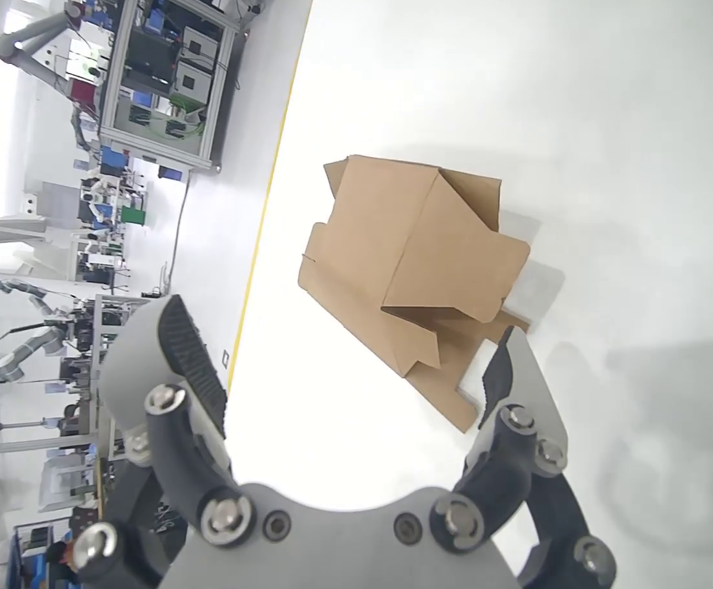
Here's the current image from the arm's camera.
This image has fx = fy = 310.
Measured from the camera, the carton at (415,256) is 6.7 inches away.
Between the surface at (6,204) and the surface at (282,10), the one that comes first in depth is the surface at (282,10).
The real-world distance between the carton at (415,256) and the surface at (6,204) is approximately 330.8 inches.
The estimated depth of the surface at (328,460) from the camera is 11.2 inches.
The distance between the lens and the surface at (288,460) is 13.2 inches.
